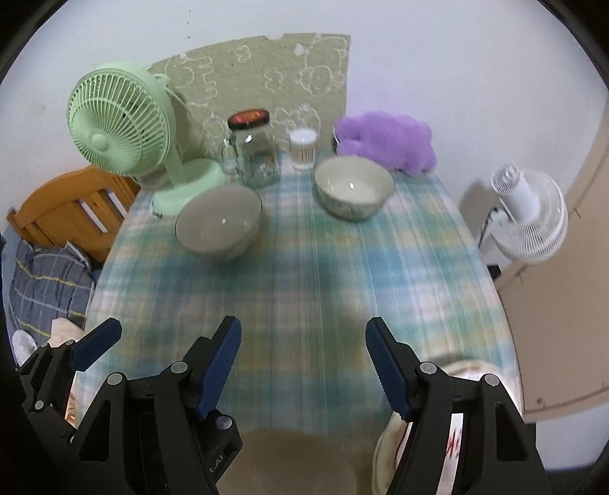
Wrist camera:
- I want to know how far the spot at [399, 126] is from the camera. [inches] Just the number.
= 15.0
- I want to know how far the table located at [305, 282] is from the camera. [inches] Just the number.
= 12.3
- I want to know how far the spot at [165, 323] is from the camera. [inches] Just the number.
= 11.1
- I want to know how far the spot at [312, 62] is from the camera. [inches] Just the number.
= 12.9
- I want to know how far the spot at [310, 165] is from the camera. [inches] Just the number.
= 17.7
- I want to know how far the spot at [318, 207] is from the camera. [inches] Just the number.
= 15.4
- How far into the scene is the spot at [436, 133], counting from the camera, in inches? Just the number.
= 17.5
